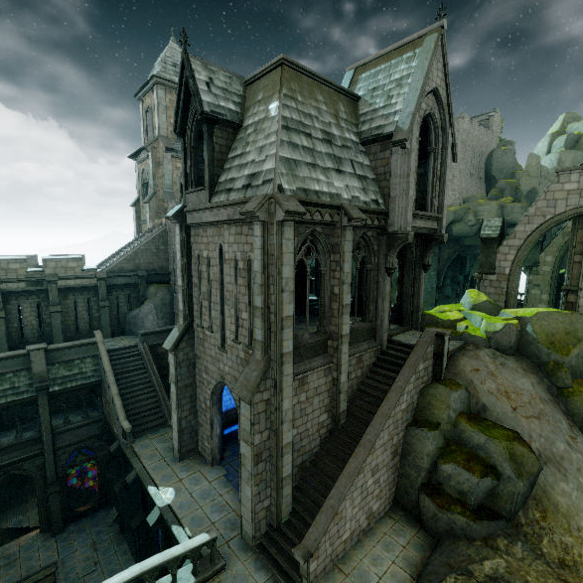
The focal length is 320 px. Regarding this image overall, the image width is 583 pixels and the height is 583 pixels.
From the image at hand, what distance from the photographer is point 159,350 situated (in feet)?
79.5

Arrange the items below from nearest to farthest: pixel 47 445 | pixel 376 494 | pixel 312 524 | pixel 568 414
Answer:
pixel 312 524
pixel 376 494
pixel 568 414
pixel 47 445

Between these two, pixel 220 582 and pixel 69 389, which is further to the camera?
pixel 69 389

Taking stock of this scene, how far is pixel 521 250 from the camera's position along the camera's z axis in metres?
18.1

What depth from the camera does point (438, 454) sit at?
504 inches

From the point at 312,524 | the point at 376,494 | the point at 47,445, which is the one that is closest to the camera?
the point at 312,524

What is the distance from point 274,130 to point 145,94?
27.1m

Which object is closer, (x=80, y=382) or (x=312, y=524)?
(x=312, y=524)

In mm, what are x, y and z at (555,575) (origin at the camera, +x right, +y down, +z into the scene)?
(8291, 8900, 9807)

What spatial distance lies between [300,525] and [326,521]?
158 cm

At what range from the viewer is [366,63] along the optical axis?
17195mm

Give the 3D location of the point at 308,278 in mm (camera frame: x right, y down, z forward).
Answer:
(688, -518, 12615)

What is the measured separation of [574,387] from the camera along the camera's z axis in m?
14.3

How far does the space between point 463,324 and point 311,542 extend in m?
12.7

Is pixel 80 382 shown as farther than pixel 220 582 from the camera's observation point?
Yes

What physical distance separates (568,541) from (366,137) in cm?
1748

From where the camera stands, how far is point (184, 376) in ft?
53.5

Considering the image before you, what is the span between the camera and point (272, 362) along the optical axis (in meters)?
11.1

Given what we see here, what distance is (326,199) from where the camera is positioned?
477 inches

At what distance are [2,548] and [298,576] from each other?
1954 cm

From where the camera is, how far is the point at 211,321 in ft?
48.8

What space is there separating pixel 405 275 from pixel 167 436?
16719mm

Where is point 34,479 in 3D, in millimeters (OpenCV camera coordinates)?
(-15080, 11019, 19191)
